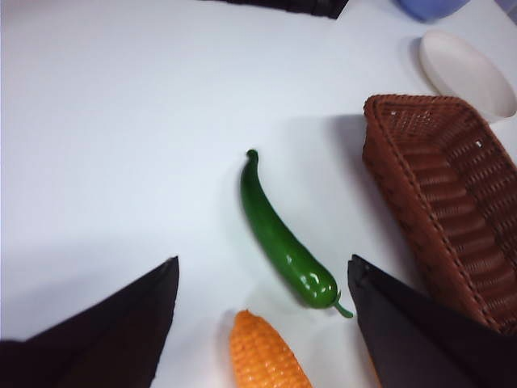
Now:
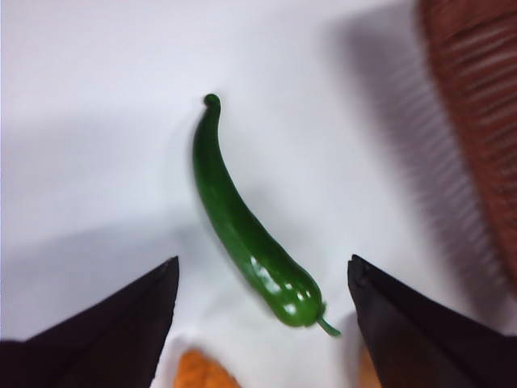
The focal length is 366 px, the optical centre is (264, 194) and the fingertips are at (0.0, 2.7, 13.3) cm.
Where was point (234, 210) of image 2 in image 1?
[273, 220]
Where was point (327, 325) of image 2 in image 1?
[341, 308]
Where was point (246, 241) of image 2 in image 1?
[283, 239]
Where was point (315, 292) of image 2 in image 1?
[332, 283]
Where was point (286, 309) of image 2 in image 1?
[311, 294]
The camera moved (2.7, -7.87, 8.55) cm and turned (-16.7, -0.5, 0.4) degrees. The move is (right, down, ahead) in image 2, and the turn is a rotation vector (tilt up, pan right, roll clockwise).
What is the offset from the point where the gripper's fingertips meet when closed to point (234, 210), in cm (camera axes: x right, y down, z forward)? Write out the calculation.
Match in image 1: (273, 220)
Lens distortion: small
Without the rotation = (273, 220) rotated by (16.7, 0.5, -0.4) degrees = (276, 112)
Shift in y = 112 - 210 = -98 px
Pixels from centre = 112 - 194 = -82 px
Depth = (focal length · move down - pixels from centre · move ahead) / shift = (366 · (-7.87) - (-82) · 8.55) / (-98) = (-2880.42 - (-701.1)) / (-98) = -2179.32 / (-98) = 22.2 cm
Right of the camera = (x - centre x) · depth / focal length = (234 - 264) · 22.2 / 366 = -1.8 cm
Down from the camera = (y - centre y) · depth / focal length = (210 - 194) · 22.2 / 366 = 1.0 cm
Offset = (right, down, depth) - fingertips = (-1.8, 1.0, 22.2) - (0.0, 2.7, 13.3) = (-1.8, -1.7, 8.9) cm
Between the fingers? no
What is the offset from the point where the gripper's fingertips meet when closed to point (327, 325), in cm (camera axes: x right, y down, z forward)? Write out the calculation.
Match in image 1: (341, 308)
Lens distortion: small
Without the rotation = (341, 308) rotated by (16.7, 0.5, -0.4) degrees = (341, 197)
Shift in y = 197 - 325 = -128 px
Pixels from centre = 197 - 194 = 3 px
Depth = (focal length · move down - pixels from centre · move ahead) / shift = (366 · (-7.87) - 3 · 8.55) / (-128) = (-2880.42 - 25.65) / (-128) = -2906.07 / (-128) = 22.7 cm
Right of the camera = (x - centre x) · depth / focal length = (327 - 264) · 22.7 / 366 = 3.9 cm
Down from the camera = (y - centre y) · depth / focal length = (325 - 194) · 22.7 / 366 = 8.1 cm
Offset = (right, down, depth) - fingertips = (3.9, 8.1, 22.7) - (0.0, 2.7, 13.3) = (3.9, 5.4, 9.4) cm
Between the fingers? no
